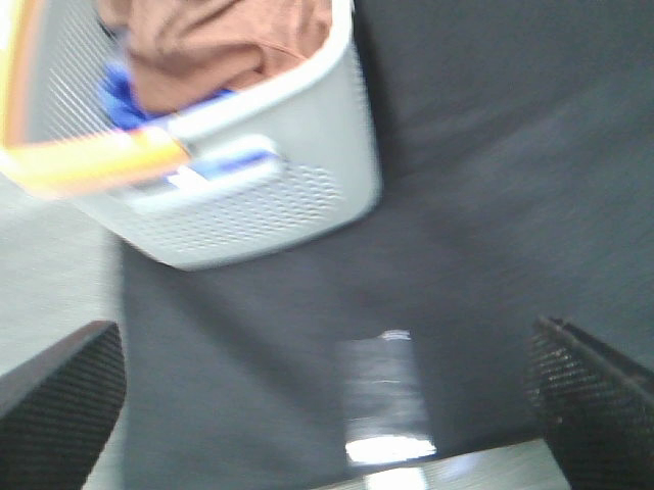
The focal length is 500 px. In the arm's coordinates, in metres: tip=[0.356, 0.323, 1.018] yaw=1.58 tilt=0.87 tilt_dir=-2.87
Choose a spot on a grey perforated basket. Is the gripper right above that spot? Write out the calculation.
Grey perforated basket: at (277, 195)
Going straight down, the gripper lands at: (433, 438)
Gap right in the picture ≈ -0.092 m
Gap up in the picture ≈ 0.163 m
Picture right, in the arm's axes = (cos(yaw), sin(yaw)) = (cos(1.58), sin(1.58)) = (-0.009, 1.000)
Picture up, in the arm's axes = (-sin(yaw), cos(yaw)) = (-1.000, -0.009)
Move = gap right × picture right + gap up × picture up = -0.092 × (-0.009, 1.000) + 0.163 × (-1.000, -0.009) = (-0.162, -0.093) m
Goal = tip + move = (0.356, 0.323) + (-0.162, -0.093) = (0.194, 0.230) m
Distance to move = √((-0.162)² + (-0.093)²) = 0.187 m
Lined up (within 0.02 m)? 0.187 ≥ 0.02, so no
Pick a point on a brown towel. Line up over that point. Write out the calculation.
Brown towel: at (220, 41)
Going straight down, the gripper lands at: (433, 438)
Gap right in the picture ≈ -0.143 m
Gap up in the picture ≈ 0.311 m
Picture right, in the arm's axes = (cos(yaw), sin(yaw)) = (cos(1.58), sin(1.58)) = (-0.009, 1.000)
Picture up, in the arm's axes = (-sin(yaw), cos(yaw)) = (-1.000, -0.009)
Move = gap right × picture right + gap up × picture up = -0.143 × (-0.009, 1.000) + 0.311 × (-1.000, -0.009) = (-0.310, -0.146) m
Goal = tip + move = (0.356, 0.323) + (-0.310, -0.146) = (0.046, 0.177) m
Distance to move = √((-0.310)² + (-0.146)²) = 0.343 m
Lined up before moving (within 0.02 m)? 0.343 ≥ 0.02, so no
